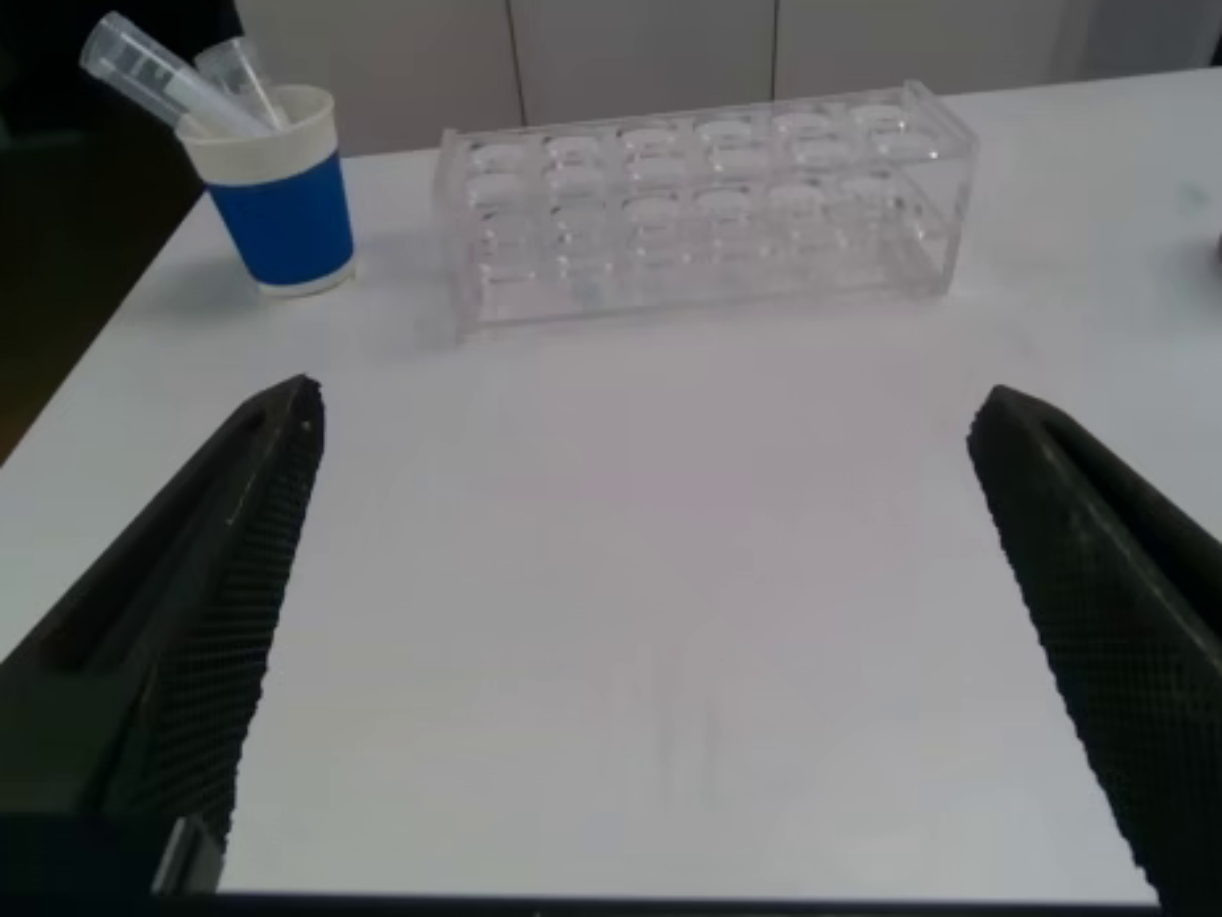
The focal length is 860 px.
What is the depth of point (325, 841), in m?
0.23
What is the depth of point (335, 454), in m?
0.36
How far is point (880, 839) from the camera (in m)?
0.22
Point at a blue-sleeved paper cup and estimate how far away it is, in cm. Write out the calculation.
Position in the image: (269, 175)
Edge pixels: (262, 137), (317, 291)
Span in pixels = sqrt((317 - 262)^2 + (291 - 137)^2) = 164 px
True span ≈ 8.6 cm
Distance = focal length * true span / span in pixels = 860 * 8.6 / 164 = 45.1 cm
